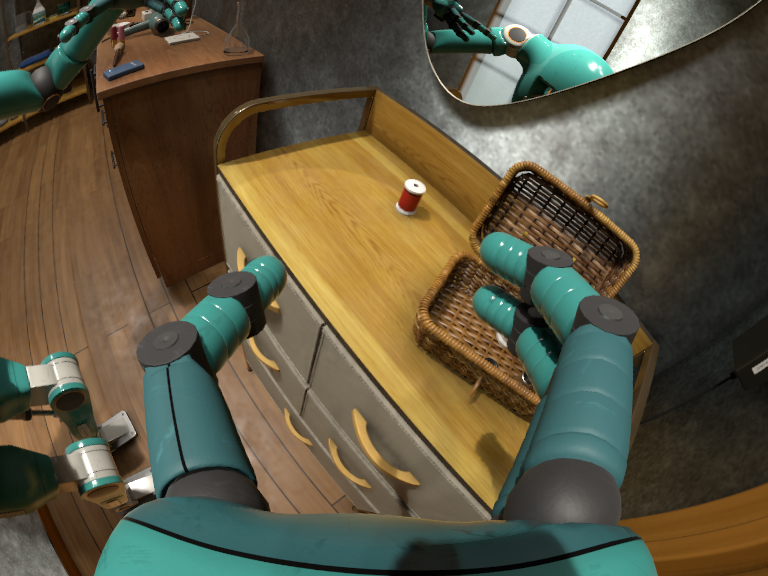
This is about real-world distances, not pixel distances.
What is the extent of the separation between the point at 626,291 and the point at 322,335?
375 mm

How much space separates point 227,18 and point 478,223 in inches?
43.99

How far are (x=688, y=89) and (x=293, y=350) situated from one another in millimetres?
585

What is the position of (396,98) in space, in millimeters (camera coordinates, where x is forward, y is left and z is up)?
(482, -21, 312)

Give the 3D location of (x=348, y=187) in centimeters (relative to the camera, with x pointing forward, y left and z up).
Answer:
(42.9, 4.8, 13.5)

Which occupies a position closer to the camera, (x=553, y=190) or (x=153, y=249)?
(x=553, y=190)

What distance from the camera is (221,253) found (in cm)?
117.8

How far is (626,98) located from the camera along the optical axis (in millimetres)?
247

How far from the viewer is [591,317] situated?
6.7 cm

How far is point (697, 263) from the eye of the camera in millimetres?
255

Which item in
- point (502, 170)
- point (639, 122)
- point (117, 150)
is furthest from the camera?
point (117, 150)

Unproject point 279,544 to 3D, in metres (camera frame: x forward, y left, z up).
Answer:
(0.027, 0.011, -0.028)

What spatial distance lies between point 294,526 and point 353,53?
653mm

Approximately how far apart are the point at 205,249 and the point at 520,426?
1169 millimetres

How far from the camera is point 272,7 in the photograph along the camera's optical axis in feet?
1.91

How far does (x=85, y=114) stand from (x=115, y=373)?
87.01 inches

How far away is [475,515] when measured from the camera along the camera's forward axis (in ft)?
0.87

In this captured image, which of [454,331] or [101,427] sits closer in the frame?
[454,331]

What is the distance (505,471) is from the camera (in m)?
0.27

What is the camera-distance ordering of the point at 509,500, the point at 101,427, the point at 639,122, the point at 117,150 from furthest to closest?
the point at 101,427, the point at 117,150, the point at 639,122, the point at 509,500

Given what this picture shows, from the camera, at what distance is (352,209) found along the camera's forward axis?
40.6 cm

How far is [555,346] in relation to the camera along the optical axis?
0.09m

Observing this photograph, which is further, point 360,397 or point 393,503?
point 393,503
